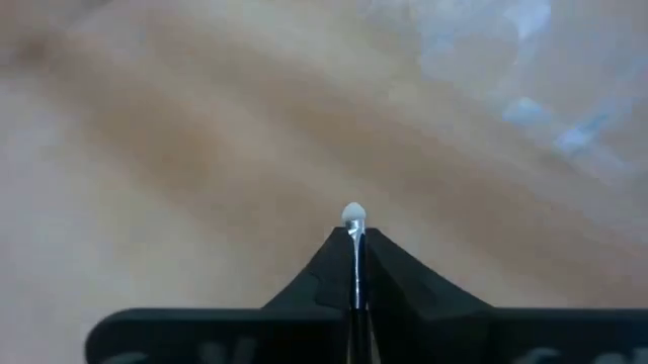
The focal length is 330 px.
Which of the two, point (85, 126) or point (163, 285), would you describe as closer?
point (163, 285)

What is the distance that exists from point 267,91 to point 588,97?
135 millimetres

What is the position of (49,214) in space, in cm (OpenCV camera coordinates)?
(-11.0, 1.3, 13.0)

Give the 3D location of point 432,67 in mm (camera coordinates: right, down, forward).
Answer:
(48, -52, 147)

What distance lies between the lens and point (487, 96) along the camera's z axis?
0.14 meters

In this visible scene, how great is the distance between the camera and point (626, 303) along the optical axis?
101 millimetres

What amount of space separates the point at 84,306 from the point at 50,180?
0.195ft

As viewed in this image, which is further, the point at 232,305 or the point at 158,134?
the point at 158,134

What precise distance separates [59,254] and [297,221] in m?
0.09

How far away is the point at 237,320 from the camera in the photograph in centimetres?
3.5

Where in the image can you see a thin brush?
(358, 254)

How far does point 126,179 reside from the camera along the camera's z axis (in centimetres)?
13.4

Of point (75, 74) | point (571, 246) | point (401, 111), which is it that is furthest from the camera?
point (75, 74)

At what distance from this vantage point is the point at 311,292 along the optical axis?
64mm

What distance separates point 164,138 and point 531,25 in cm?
17.5

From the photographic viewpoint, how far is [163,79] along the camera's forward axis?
0.16 m

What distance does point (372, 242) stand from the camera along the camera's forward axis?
93 millimetres

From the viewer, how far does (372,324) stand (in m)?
0.09
